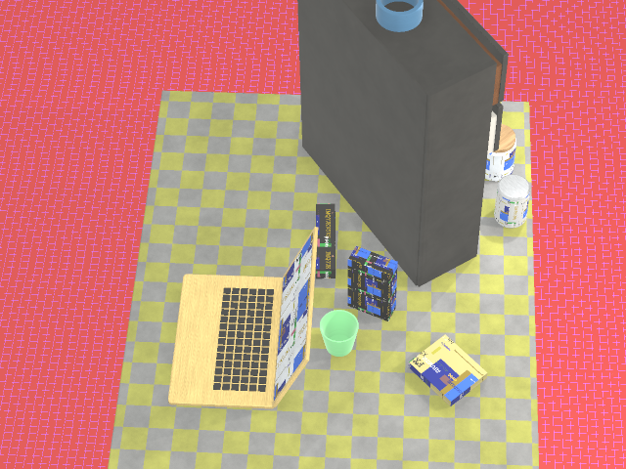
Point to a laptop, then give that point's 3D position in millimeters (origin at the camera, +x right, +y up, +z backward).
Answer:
(244, 335), at (-149, -219, -3682)

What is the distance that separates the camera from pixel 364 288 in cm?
365.5

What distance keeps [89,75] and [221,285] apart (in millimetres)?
1782

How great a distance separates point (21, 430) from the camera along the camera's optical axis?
4.593 meters

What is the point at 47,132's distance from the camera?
17.131ft

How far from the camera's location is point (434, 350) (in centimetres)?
363.9

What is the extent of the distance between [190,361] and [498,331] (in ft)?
2.192

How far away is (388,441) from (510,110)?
0.953 m

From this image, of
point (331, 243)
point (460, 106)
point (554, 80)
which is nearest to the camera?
point (460, 106)

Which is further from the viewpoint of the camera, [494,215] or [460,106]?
[494,215]

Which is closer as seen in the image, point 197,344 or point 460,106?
point 460,106

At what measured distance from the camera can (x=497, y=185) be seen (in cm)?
380.1

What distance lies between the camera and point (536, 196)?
5.041 m

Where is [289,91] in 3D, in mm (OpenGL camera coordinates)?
(-75, 446, -5306)

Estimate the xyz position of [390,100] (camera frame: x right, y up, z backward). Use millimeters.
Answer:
(156, 270, -3423)

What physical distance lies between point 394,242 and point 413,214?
18.4 cm

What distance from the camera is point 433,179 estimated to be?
3479 mm

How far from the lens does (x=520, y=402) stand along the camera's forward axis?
3.585 meters
